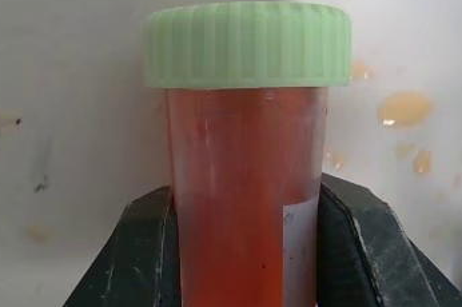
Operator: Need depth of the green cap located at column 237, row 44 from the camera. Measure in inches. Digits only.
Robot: 2.9
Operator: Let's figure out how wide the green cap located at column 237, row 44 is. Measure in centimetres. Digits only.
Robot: 1.2
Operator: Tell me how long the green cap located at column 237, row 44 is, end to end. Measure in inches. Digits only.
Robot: 1.3
